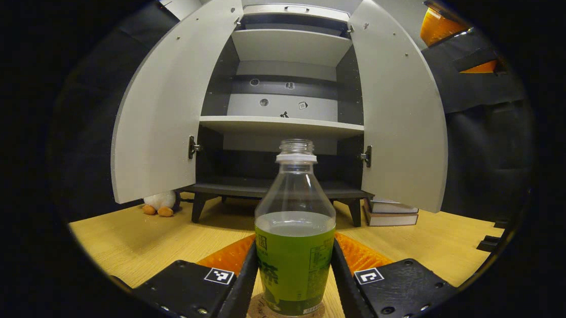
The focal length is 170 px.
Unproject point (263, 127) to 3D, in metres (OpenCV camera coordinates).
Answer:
(-0.057, -0.104, 0.460)

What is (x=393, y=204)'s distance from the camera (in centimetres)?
41.0

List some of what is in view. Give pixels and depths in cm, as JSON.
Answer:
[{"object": "bottle", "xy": [295, 241], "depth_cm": 8.3}]

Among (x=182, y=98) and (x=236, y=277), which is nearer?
(x=236, y=277)

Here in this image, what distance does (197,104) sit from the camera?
1.134 feet

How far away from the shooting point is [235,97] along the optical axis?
646 millimetres

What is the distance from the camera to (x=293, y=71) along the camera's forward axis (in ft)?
2.15

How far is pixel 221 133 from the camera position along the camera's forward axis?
56.5cm

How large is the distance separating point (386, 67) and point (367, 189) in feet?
1.20

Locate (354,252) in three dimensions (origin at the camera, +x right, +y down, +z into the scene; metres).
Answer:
(0.049, 0.076, 0.089)

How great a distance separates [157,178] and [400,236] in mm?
599

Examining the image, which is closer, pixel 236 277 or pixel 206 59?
pixel 236 277

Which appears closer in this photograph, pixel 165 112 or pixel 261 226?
pixel 261 226

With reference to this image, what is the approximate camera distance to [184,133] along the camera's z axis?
0.31 meters

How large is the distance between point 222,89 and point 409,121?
1.963ft

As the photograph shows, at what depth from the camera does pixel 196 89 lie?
0.32 m

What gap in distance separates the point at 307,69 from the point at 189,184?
0.72 m

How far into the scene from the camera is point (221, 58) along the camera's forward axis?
1.409ft
